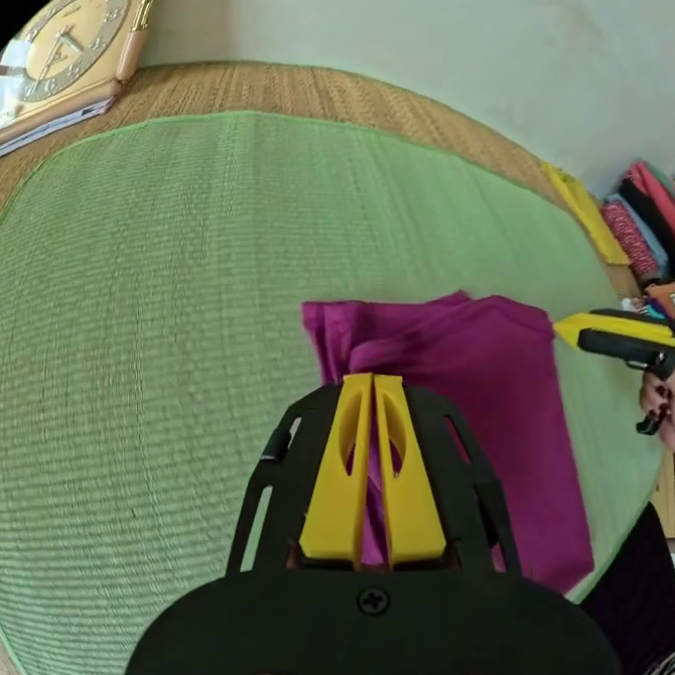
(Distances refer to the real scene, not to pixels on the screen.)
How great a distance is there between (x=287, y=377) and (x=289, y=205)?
0.652 feet

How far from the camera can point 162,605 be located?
0.405 ft

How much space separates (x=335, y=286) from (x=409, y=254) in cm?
10.9

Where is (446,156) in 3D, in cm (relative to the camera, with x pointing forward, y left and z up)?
(48.3, -20.1, 36.9)

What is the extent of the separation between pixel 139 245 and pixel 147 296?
0.065 m

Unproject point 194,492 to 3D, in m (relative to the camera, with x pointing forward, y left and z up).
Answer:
(0.172, 0.107, -0.106)

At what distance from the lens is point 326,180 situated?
34.4cm

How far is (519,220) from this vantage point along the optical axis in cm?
47.3

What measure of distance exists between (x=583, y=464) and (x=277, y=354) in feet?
1.398

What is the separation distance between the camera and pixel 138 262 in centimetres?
23.3

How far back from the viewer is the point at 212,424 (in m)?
0.197

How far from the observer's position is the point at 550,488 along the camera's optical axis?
0.226m

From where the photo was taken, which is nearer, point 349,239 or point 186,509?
point 186,509

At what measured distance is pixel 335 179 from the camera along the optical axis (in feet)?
1.145

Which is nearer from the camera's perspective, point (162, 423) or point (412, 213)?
point (162, 423)

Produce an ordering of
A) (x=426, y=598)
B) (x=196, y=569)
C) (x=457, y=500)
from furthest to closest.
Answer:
(x=196, y=569)
(x=457, y=500)
(x=426, y=598)

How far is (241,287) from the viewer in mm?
250

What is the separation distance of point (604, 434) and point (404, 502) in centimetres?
50.0

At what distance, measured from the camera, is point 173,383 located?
201 mm

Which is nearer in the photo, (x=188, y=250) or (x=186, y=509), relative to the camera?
(x=186, y=509)

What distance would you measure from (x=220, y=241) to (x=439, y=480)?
278mm

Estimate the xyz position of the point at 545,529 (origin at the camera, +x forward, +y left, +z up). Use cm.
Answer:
(20.6, -22.8, -20.4)

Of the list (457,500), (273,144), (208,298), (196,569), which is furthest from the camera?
(273,144)
